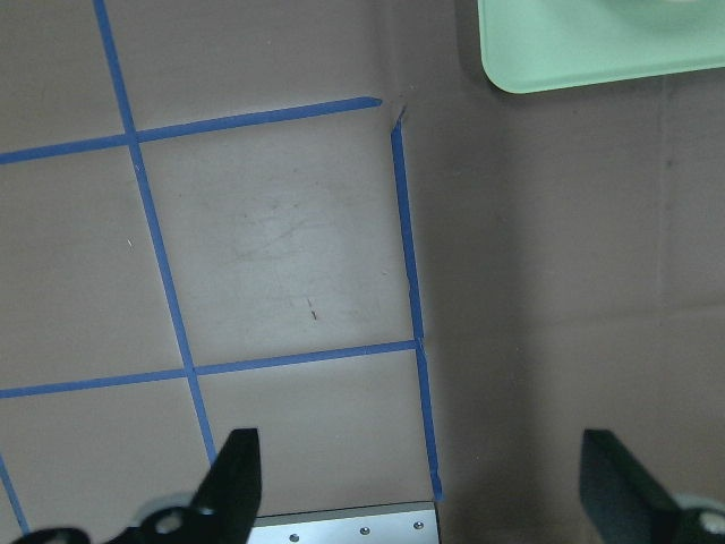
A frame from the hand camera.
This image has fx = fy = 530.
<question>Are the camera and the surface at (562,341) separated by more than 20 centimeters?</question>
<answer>Yes</answer>
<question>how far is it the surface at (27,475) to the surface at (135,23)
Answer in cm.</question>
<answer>About 49.8 centimeters</answer>
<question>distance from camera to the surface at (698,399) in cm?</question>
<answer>About 55.1 centimeters</answer>
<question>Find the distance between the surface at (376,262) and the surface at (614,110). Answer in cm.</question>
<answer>About 25.8 centimeters</answer>
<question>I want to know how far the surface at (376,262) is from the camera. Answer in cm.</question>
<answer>About 51.7 centimeters</answer>
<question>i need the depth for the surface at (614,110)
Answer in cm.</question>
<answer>About 47.5 centimeters</answer>
